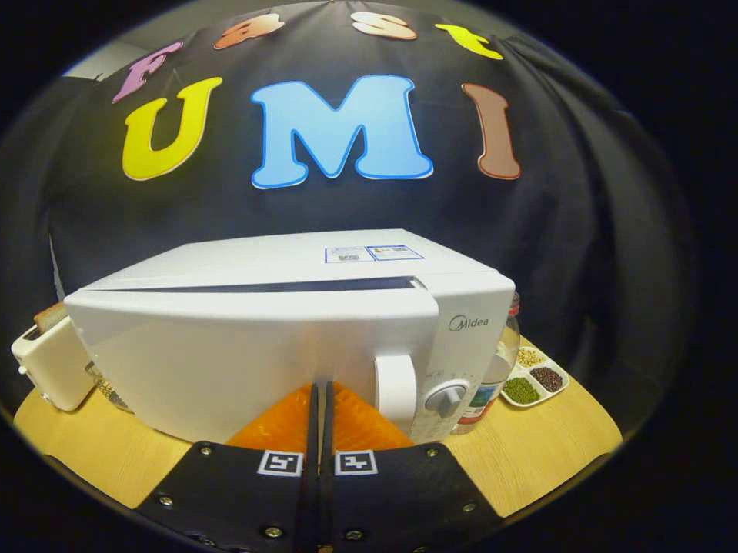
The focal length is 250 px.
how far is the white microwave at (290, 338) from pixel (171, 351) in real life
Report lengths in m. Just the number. 0.086
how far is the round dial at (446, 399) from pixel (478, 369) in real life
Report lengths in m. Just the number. 0.037
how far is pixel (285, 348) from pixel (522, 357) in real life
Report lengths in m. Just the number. 0.449
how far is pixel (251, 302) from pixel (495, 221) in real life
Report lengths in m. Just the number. 0.544
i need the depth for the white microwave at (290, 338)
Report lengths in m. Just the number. 0.121
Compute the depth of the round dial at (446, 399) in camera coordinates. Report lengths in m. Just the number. 0.173
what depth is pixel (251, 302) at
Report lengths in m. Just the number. 0.120
